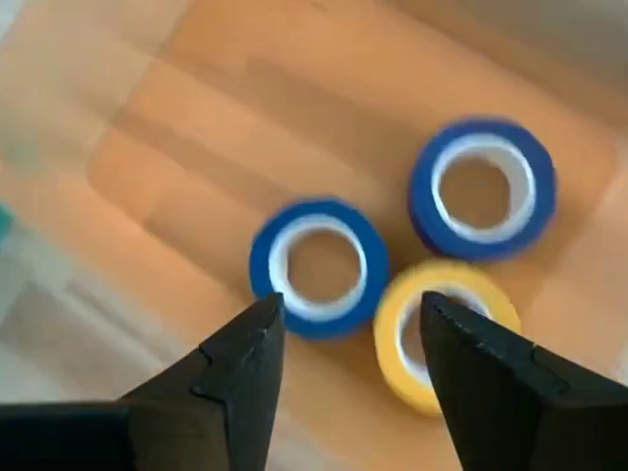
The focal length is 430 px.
Input: For a straight-on approach to the blue tape roll at (314, 319), what lateral and vertical repositioning does the gripper need first?
A) 1 cm to the left and 4 cm down
B) 1 cm to the left and 4 cm up
Output: A
Input: Checking: how far is the blue tape roll at (314, 319) from my camera right now?
A) 19 cm
B) 34 cm
Output: A
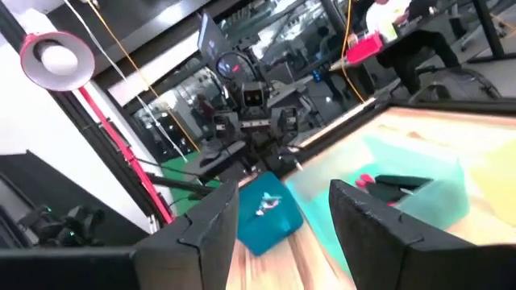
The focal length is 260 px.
Input: For a straight-on approach to the blue bin at (264, 229), what lateral and vertical repositioning does the gripper need first?
A) 1 cm to the left and 25 cm up
B) 1 cm to the left and 25 cm down
Output: B
Input: Checking: how far is the blue bin at (264, 229) from my camera right now?
A) 78 cm
B) 46 cm
Output: B
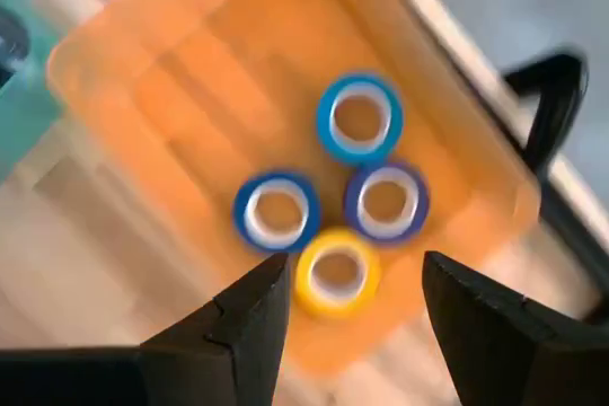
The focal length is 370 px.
Input: Checking: how far is the blue tape roll at (354, 152) from my camera right now?
A) 26 cm
B) 17 cm
Output: A
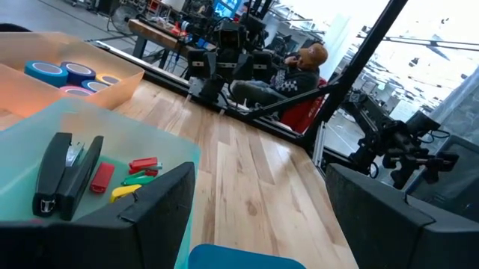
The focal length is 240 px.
Input: Checking: how far is the black stapler from my camera right now?
A) 25 cm
B) 6 cm
C) 52 cm
D) 12 cm
Output: A
